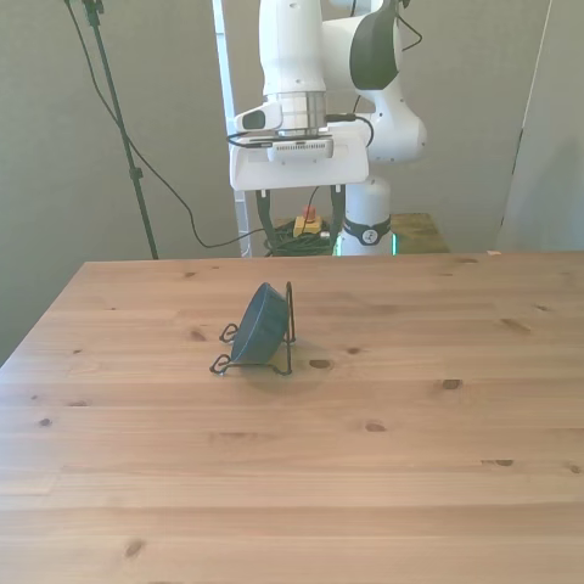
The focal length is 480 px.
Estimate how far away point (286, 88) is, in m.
0.615
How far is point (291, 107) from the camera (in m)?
0.622
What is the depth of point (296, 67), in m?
0.608
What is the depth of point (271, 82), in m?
0.624
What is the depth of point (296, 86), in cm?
61.4
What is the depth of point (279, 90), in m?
0.619
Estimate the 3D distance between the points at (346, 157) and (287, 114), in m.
0.102
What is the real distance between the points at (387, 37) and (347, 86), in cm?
8.5
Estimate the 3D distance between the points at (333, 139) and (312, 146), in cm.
3.2
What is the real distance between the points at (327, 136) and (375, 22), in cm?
15.8
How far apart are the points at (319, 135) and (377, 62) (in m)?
0.123
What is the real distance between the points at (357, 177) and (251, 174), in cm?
15.1
